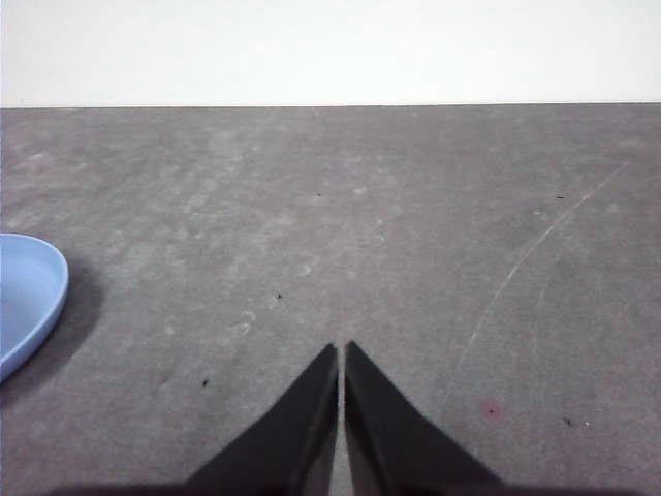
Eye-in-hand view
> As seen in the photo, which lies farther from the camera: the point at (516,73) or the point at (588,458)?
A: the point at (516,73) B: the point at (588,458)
A
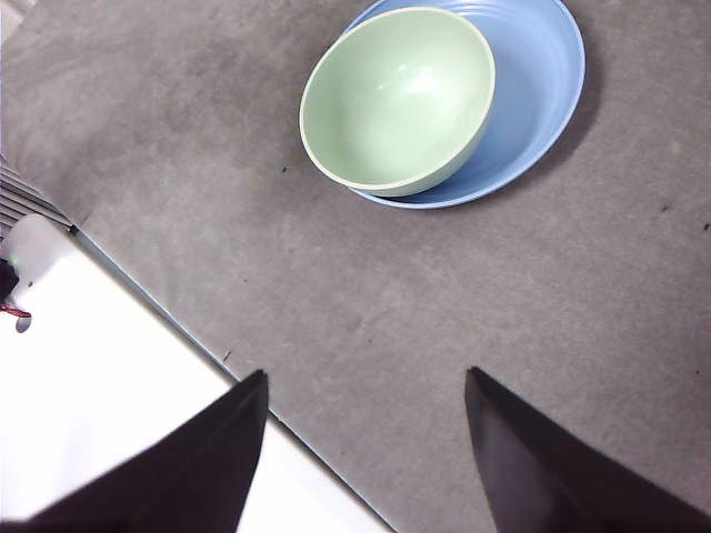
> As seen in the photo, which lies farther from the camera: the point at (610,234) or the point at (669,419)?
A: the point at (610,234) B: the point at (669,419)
A
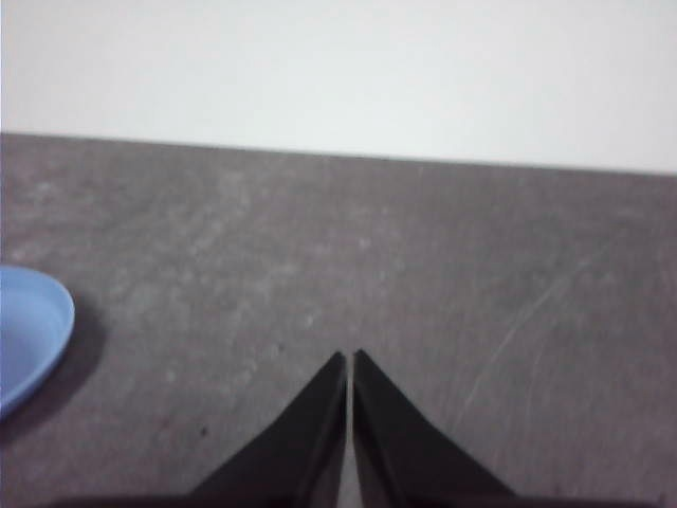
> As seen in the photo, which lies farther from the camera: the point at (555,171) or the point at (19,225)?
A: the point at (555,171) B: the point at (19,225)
A
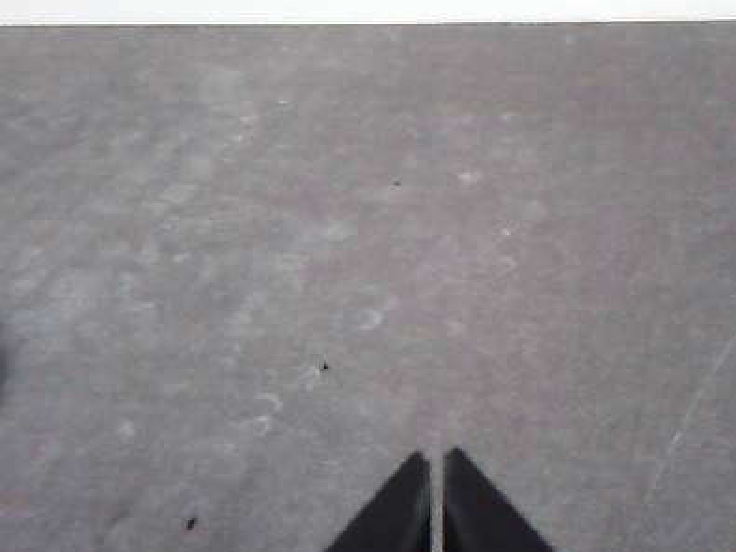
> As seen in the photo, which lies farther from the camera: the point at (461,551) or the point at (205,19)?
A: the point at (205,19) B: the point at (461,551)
A
